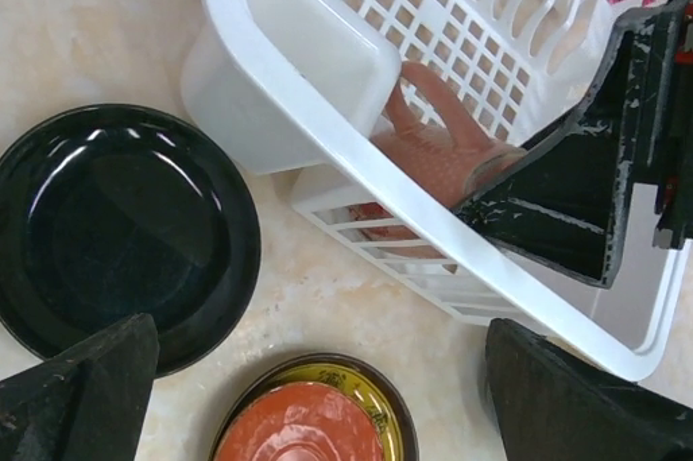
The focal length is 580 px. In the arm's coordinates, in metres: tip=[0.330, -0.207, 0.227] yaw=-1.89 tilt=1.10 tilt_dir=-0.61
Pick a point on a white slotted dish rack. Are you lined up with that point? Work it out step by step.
White slotted dish rack: at (487, 6)
Where the gripper would land if lowered straight down: (138, 341)
Gap right in the image ≈ 0.254 m
Gap up in the image ≈ 0.268 m
Image right, in the arm's axes = (cos(yaw), sin(yaw)) = (cos(-1.89), sin(-1.89)) = (-0.314, -0.949)
Image up, in the arm's axes = (-sin(yaw), cos(yaw)) = (0.949, -0.314)
Move = gap right × image right + gap up × image up = 0.254 × (-0.314, -0.949) + 0.268 × (0.949, -0.314) = (0.175, -0.325) m
Goal = tip + move = (0.330, -0.207) + (0.175, -0.325) = (0.505, -0.532) m
Distance to move = √(0.175² + (-0.325)²) = 0.369 m
Lined up (within 0.02 m)? 0.369 ≥ 0.02, so no
